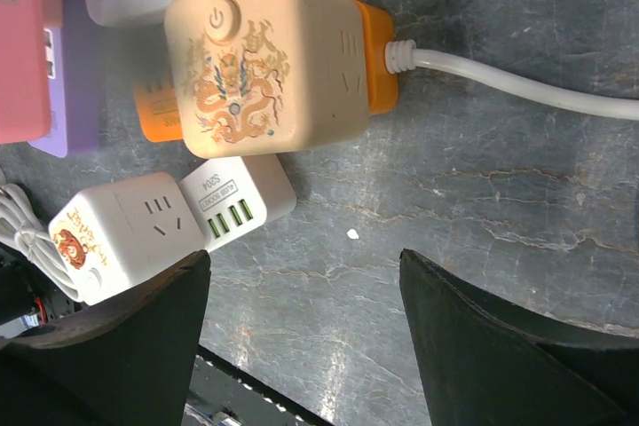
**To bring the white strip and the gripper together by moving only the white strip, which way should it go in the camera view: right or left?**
right

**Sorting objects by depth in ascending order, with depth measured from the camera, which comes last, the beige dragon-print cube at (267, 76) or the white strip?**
the white strip

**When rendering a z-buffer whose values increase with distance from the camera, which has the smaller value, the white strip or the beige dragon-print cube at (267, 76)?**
the beige dragon-print cube

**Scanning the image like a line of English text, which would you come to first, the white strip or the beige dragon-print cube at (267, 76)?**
the white strip

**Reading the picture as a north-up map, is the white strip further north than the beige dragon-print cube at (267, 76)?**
no

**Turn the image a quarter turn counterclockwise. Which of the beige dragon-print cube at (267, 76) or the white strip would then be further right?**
the white strip

